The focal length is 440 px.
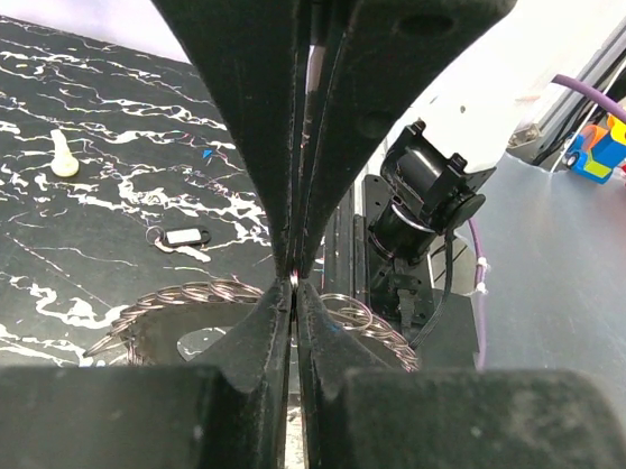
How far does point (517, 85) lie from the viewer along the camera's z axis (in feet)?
1.007

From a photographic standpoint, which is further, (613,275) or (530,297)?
(613,275)

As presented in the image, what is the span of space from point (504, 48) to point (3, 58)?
545 millimetres

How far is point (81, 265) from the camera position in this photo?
369 mm

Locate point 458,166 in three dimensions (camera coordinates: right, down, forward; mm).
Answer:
(114, -53, 349)

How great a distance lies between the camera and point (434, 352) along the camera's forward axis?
0.414 m

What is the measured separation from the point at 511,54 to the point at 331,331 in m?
0.284

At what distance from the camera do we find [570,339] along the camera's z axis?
0.474 m

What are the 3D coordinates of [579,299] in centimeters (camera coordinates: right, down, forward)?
(31.0, 7.5, 51.7)

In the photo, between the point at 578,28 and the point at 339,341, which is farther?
the point at 578,28

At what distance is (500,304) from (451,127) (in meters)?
0.227

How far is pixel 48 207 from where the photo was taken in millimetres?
397

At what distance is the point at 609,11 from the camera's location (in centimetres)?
28.8

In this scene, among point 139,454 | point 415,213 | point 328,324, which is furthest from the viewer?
point 415,213

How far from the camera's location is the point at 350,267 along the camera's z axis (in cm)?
45.3

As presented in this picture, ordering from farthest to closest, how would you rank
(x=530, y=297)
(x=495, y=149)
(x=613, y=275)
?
(x=613, y=275) → (x=530, y=297) → (x=495, y=149)

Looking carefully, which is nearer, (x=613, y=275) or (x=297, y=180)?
(x=297, y=180)

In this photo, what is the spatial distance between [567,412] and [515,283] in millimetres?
519

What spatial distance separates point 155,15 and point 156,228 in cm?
33.6

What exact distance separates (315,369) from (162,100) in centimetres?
53.4

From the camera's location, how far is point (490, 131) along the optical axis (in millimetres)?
331

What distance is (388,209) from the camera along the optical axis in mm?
439

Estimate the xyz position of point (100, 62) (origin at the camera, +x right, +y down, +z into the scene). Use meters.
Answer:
(-0.273, -0.221, 0.551)
